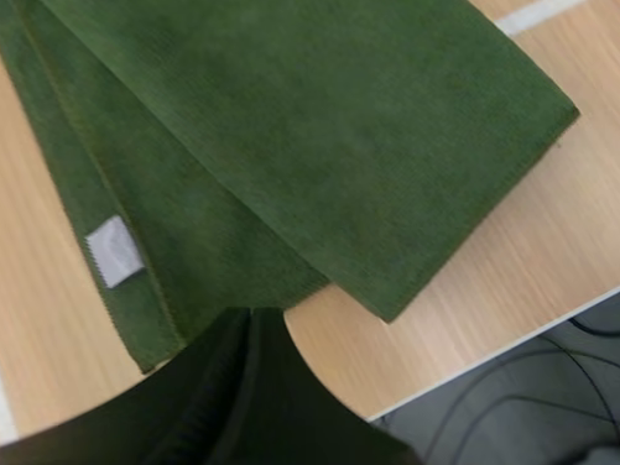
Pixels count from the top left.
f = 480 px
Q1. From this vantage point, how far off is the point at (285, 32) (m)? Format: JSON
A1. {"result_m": 0.236}

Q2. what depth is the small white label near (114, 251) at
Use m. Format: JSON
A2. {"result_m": 0.254}

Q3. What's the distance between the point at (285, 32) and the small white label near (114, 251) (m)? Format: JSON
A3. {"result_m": 0.144}

